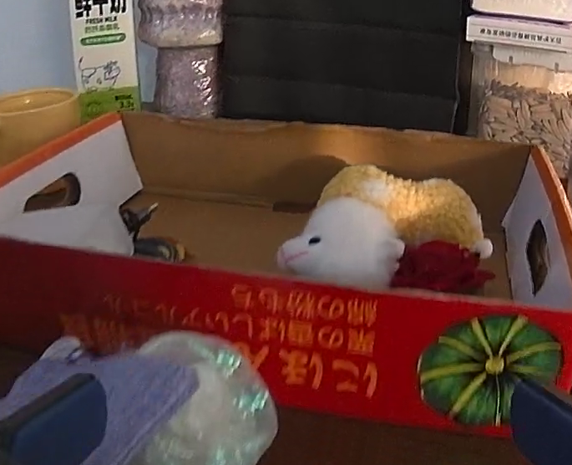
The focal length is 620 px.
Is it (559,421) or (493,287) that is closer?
(559,421)

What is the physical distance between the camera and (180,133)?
0.481 meters

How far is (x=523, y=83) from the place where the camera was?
0.533 meters

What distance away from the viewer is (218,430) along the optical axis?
0.678 feet

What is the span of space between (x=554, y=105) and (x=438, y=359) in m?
0.384

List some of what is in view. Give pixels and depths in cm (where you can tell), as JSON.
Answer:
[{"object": "red cardboard box", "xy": [310, 334], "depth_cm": 25.2}, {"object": "seed jar", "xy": [527, 108], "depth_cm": 54.2}, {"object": "purple knitted cloth", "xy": [134, 396], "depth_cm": 17.4}, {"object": "shiny white wrapped ball", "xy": [201, 417]}, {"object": "yellow-and-white plush sheep", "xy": [385, 229], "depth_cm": 34.2}]

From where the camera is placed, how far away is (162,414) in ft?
0.549

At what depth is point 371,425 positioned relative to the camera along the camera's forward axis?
266mm

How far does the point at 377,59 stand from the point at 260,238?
26.0cm

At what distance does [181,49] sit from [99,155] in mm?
272

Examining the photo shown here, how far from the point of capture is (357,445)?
10.02 inches

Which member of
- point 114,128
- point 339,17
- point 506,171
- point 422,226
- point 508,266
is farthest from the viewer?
point 339,17

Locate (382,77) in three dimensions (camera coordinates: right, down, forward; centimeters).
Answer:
(9.4, -15.3, 59.8)

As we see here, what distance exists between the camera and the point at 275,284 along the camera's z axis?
0.244 meters

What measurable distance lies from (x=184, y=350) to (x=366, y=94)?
1.475 feet

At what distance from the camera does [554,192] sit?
0.333 m

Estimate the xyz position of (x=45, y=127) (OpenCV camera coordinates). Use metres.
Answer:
(-0.205, -0.089, 0.497)

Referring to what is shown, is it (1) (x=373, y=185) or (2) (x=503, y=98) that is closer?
(1) (x=373, y=185)
